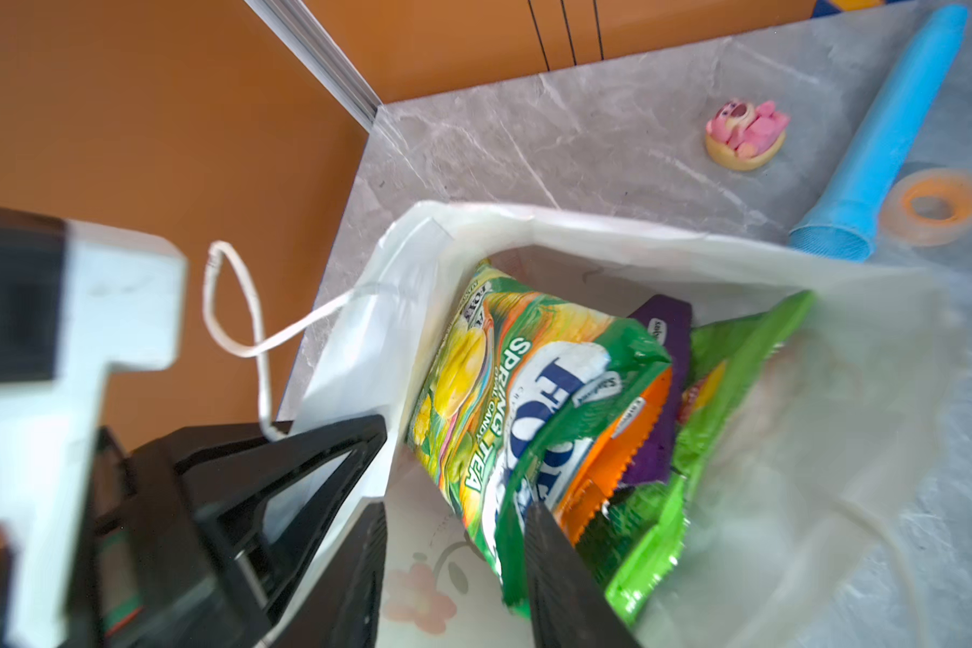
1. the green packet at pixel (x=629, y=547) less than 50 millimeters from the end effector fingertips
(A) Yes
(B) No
(B)
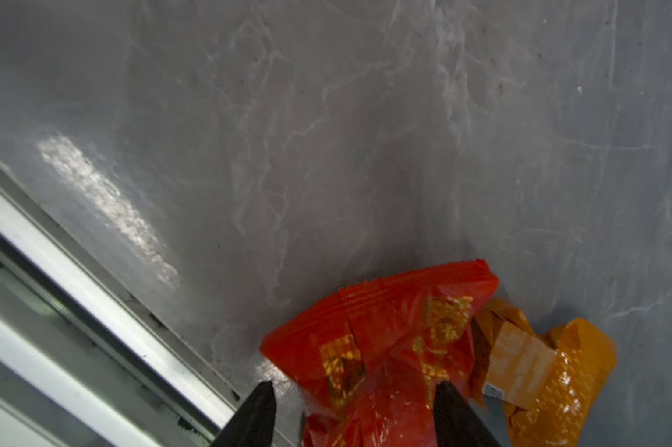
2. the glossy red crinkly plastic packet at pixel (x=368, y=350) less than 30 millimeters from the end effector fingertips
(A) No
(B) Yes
(B)
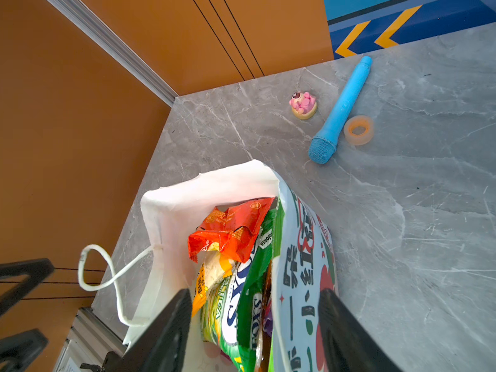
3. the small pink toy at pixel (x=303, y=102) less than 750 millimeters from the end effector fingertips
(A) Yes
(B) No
(A)
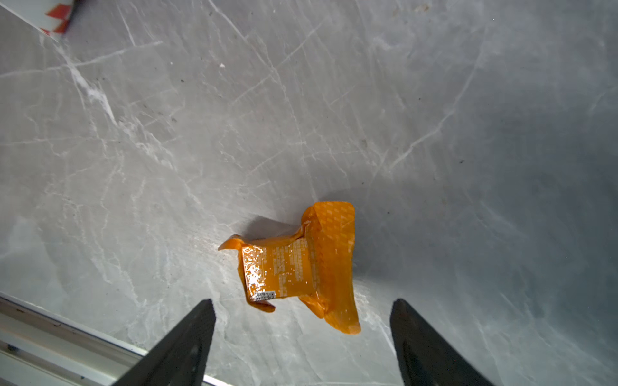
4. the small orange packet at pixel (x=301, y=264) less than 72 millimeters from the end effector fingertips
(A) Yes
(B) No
(A)
